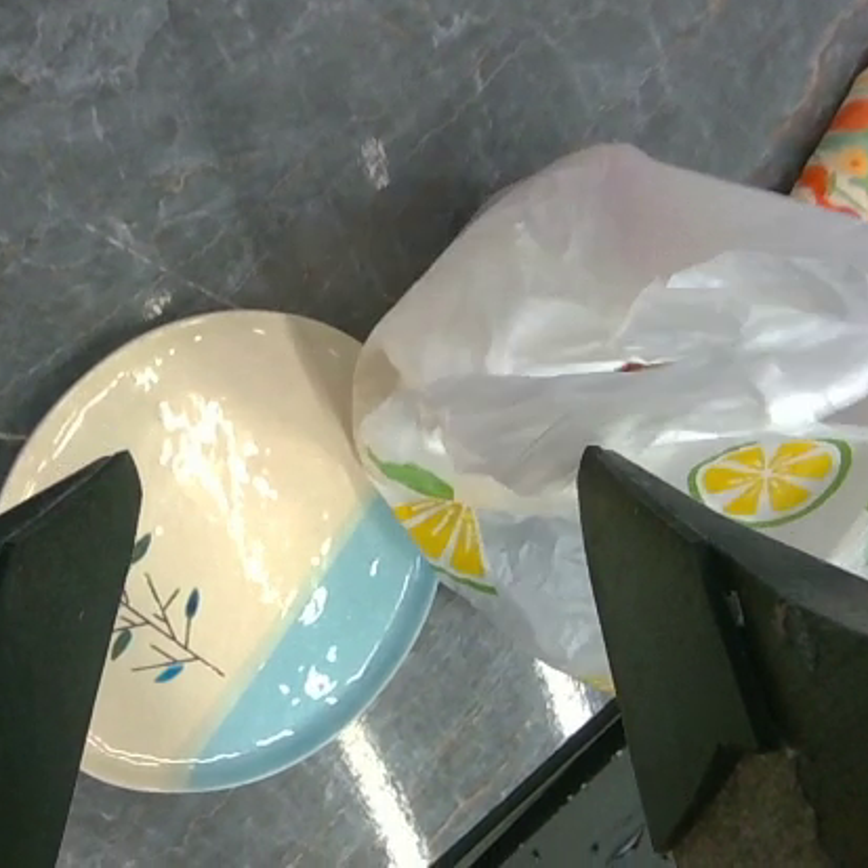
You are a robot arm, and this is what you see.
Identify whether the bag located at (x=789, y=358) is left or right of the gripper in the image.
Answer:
right
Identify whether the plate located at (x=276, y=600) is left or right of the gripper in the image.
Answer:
left
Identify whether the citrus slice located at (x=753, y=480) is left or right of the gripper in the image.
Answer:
right
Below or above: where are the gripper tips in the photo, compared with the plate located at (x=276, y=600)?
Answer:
Above
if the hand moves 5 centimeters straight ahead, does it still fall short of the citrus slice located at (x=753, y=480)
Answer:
Yes
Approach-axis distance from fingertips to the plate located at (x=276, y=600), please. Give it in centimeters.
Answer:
7.4
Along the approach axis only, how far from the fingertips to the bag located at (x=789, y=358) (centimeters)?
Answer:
9.0
